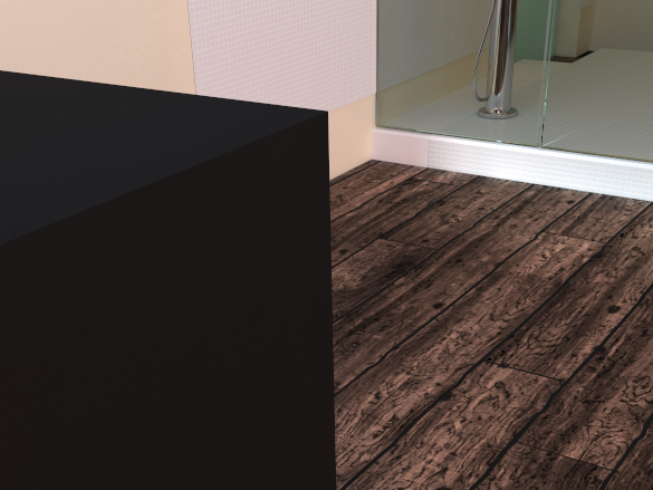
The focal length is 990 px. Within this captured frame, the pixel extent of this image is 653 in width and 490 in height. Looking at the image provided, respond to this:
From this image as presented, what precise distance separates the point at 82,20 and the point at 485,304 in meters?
1.30

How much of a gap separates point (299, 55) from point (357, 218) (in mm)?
590

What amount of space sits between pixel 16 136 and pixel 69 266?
40cm

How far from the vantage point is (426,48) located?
3744 millimetres

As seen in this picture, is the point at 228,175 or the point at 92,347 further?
the point at 228,175

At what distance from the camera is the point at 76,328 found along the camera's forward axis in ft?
3.84

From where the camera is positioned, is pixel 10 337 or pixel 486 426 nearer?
pixel 10 337

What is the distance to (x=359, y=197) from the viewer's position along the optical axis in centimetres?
358

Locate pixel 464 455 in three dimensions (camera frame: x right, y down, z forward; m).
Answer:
(0.29, 0.44, 2.04)

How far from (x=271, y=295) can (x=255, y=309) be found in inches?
1.7

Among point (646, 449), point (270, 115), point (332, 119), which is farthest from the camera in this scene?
point (332, 119)

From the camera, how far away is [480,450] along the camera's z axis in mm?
2052

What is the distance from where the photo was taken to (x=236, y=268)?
1428mm

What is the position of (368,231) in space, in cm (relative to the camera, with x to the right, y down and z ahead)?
(14, -4, 325)

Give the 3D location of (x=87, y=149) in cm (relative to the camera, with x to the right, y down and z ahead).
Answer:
(-34, -13, 139)

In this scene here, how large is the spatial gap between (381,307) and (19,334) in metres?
1.69

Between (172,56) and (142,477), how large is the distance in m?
1.78

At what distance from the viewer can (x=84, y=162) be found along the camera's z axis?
52.2 inches

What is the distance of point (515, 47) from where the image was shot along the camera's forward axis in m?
3.56

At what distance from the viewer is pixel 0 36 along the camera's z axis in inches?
92.9

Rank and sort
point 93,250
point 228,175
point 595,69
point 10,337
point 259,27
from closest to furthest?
point 10,337 < point 93,250 < point 228,175 < point 259,27 < point 595,69

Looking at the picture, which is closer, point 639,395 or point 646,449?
point 646,449

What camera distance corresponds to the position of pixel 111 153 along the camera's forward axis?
136cm
